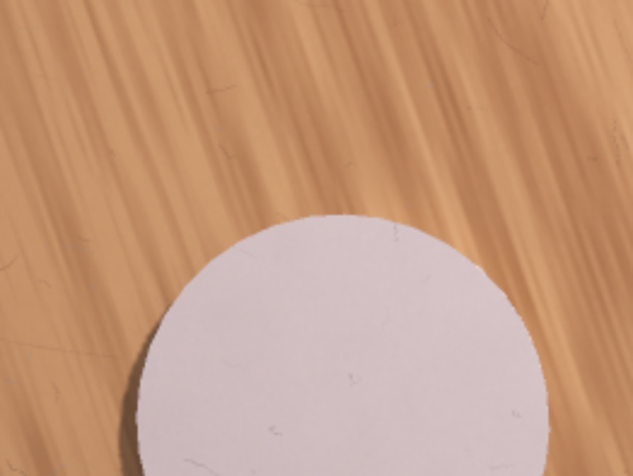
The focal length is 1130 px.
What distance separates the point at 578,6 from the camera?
244mm

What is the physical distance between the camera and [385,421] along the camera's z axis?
9.56 inches

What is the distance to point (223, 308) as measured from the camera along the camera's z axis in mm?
251

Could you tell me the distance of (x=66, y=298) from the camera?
0.862 ft

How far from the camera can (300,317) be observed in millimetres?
248

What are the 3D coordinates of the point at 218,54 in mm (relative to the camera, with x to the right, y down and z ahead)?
(-21, -40, 259)

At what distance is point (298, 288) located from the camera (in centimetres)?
24.8

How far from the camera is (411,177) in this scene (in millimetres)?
249

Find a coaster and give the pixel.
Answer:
[344, 397]

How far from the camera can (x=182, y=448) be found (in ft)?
0.824
